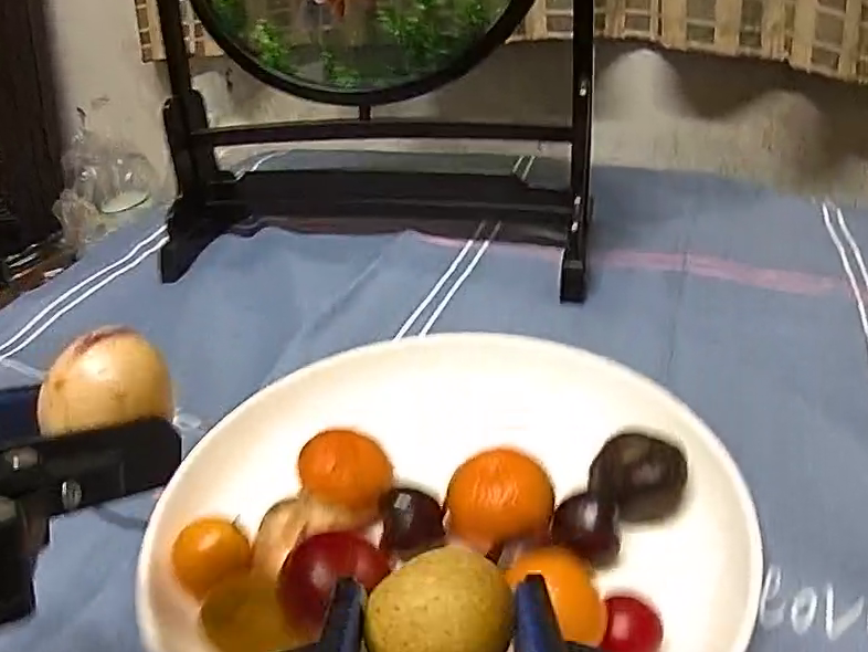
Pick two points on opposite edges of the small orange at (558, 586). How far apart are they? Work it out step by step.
Actual size ≈ 3.7 cm
Endpoints: (525, 554), (604, 631)
Size in the image = √((604 − 525)² + (631 − 554)²) = 110 px
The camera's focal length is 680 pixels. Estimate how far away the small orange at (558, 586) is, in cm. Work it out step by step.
Depth = focal length × actual size ÷ size in the image = 680 × 3.7 ÷ 110 = 22.9 cm
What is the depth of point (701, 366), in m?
0.39
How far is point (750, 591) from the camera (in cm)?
23.1
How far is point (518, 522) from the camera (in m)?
0.27
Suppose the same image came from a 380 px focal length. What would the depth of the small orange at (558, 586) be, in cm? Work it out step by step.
Depth = focal length × actual size ÷ size in the image = 380 × 3.7 ÷ 110 = 12.8 cm
